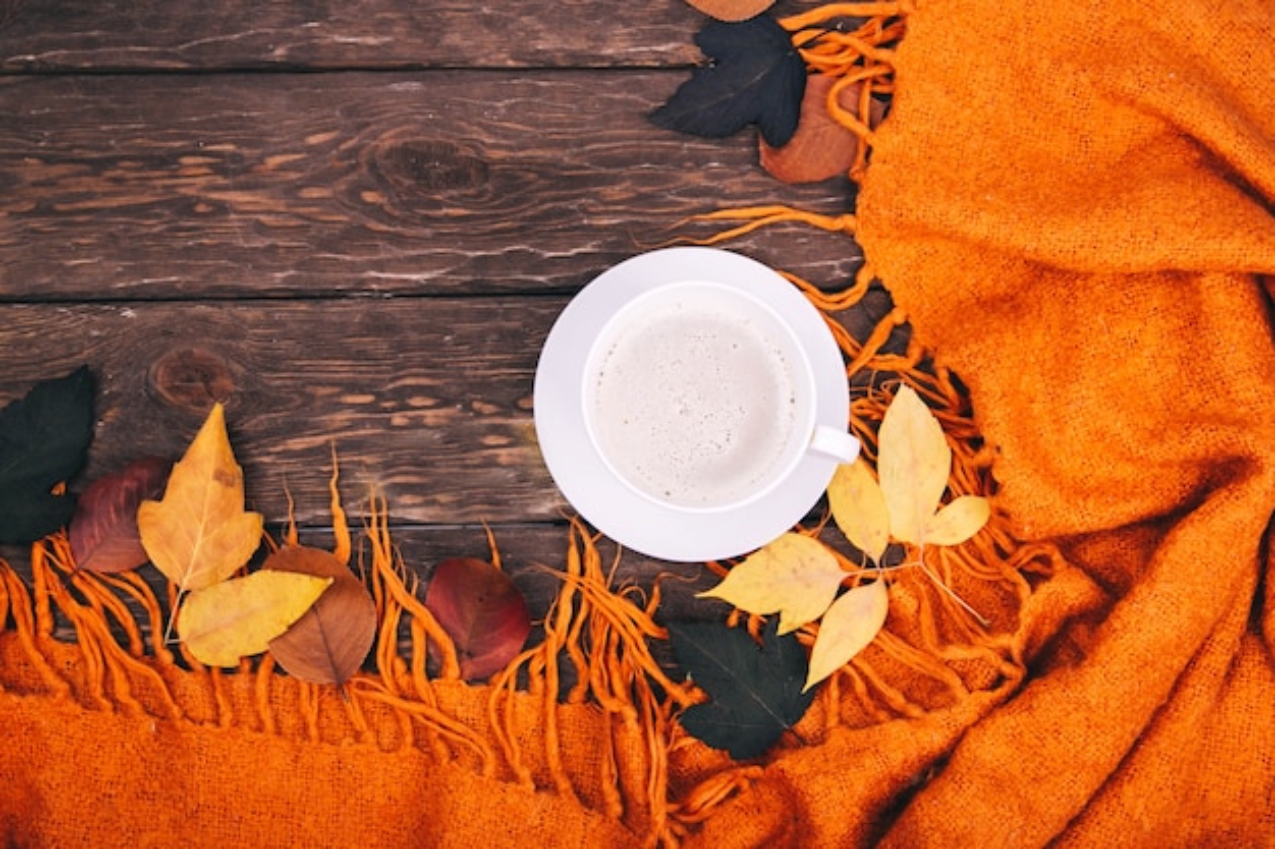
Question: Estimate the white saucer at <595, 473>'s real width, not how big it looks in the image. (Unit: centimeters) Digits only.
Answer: 14.7

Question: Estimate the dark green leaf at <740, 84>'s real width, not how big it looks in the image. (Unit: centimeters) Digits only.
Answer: 6.8

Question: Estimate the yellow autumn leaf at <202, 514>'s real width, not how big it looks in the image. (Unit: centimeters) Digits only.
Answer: 5.7

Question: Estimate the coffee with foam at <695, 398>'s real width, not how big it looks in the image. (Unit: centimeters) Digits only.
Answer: 9.8

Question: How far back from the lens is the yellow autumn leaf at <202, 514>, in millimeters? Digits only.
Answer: 716

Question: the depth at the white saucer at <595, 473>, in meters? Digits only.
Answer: 0.712

